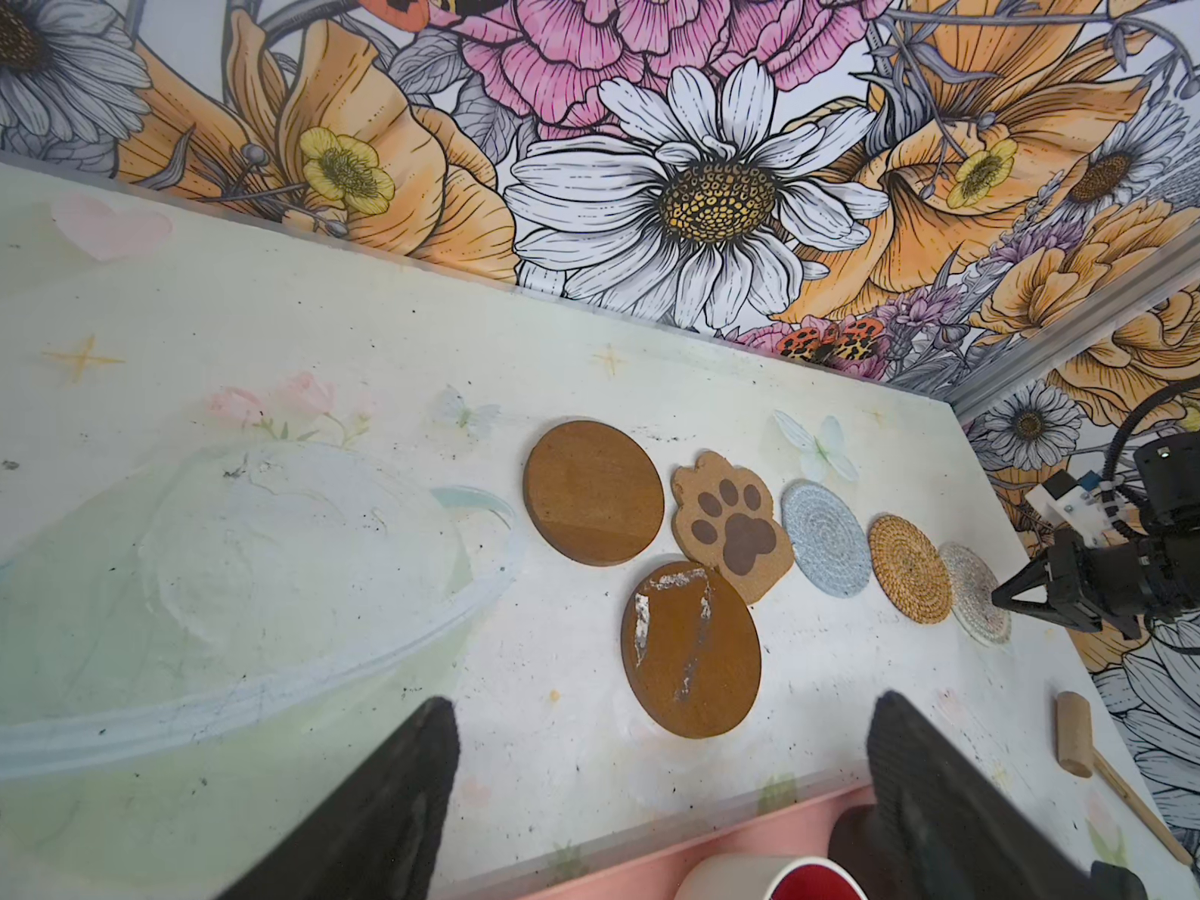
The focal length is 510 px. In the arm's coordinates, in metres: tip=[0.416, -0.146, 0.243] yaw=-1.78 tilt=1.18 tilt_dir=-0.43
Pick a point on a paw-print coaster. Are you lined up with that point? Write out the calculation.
Paw-print coaster: at (727, 534)
Where the gripper would land, going straight down: (441, 817)
Error right in the image ≈ 0.182 m
Error up in the image ≈ 0.187 m
Image right, in the arm's axes = (cos(yaw), sin(yaw)) = (cos(-1.78), sin(-1.78)) = (-0.208, -0.978)
Image up, in the arm's axes = (-sin(yaw), cos(yaw)) = (0.978, -0.208)
Move = error right · image right + error up · image up = 0.182 · (-0.208, -0.978) + 0.187 · (0.978, -0.208) = (0.145, -0.217) m
New position = tip + move = (0.416, -0.146) + (0.145, -0.217) = (0.561, -0.363) m
Distance to move = √(0.145² + (-0.217)²) = 0.261 m
Lined up (within 0.02 m)? 0.261 ≥ 0.02, so no
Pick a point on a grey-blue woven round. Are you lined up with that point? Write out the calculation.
Grey-blue woven round: at (829, 540)
Where the gripper would land, going straight down: (441, 817)
Error right in the image ≈ 0.299 m
Error up in the image ≈ 0.209 m
Image right, in the arm's axes = (cos(yaw), sin(yaw)) = (cos(-1.78), sin(-1.78)) = (-0.208, -0.978)
Image up, in the arm's axes = (-sin(yaw), cos(yaw)) = (0.978, -0.208)
Move = error right · image right + error up · image up = 0.299 · (-0.208, -0.978) + 0.209 · (0.978, -0.208) = (0.142, -0.336) m
New position = tip + move = (0.416, -0.146) + (0.142, -0.336) = (0.558, -0.482) m
Distance to move = √(0.142² + (-0.336)²) = 0.365 m
Lined up (within 0.02 m)? 0.365 ≥ 0.02, so no
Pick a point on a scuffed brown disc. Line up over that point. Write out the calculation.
Scuffed brown disc: at (591, 480)
Where the gripper would land, going straight down: (441, 817)
Error right in the image ≈ 0.056 m
Error up in the image ≈ 0.195 m
Image right, in the arm's axes = (cos(yaw), sin(yaw)) = (cos(-1.78), sin(-1.78)) = (-0.208, -0.978)
Image up, in the arm's axes = (-sin(yaw), cos(yaw)) = (0.978, -0.208)
Move = error right · image right + error up · image up = 0.056 · (-0.208, -0.978) + 0.195 · (0.978, -0.208) = (0.179, -0.095) m
New position = tip + move = (0.416, -0.146) + (0.179, -0.095) = (0.595, -0.241) m
Distance to move = √(0.179² + (-0.095)²) = 0.203 m
Already lined up (within 0.02 m)? 0.203 ≥ 0.02, so no
